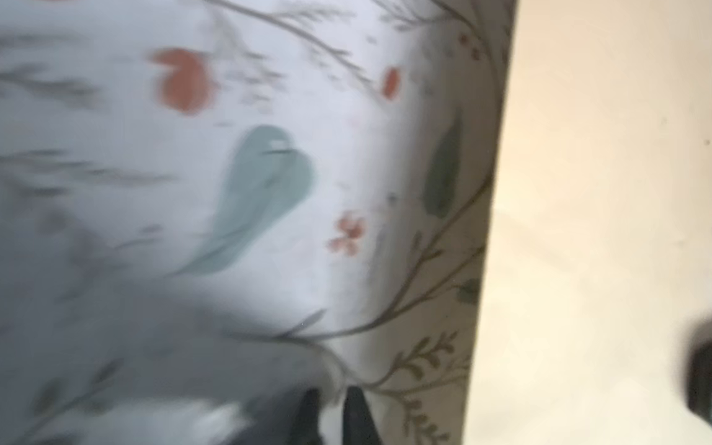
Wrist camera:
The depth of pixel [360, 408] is 3.6 inches.
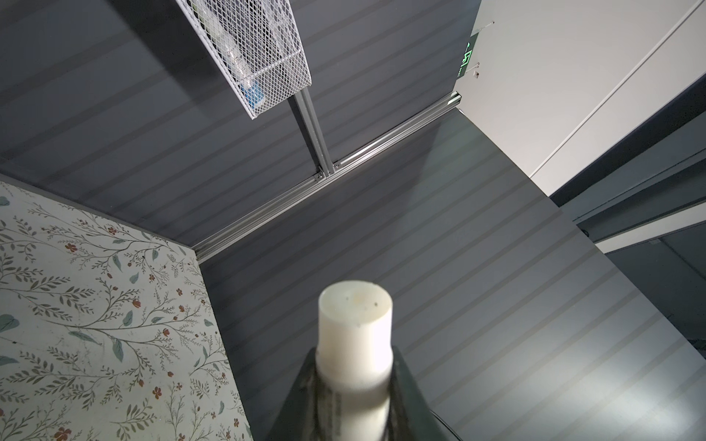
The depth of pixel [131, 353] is 15.5 inches.
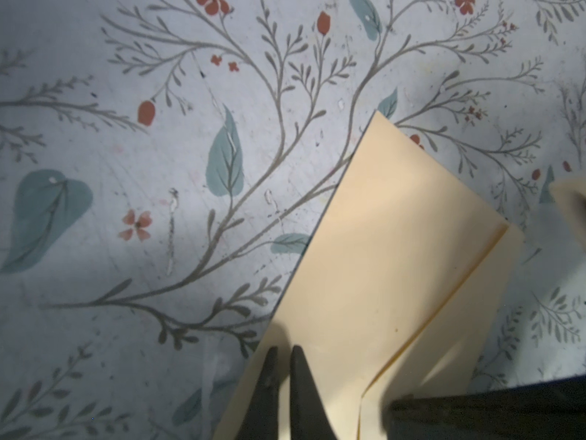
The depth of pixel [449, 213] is 5.1 inches.
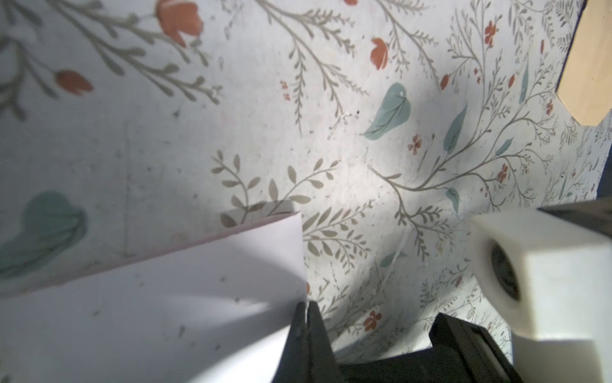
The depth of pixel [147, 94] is 2.3 inches.
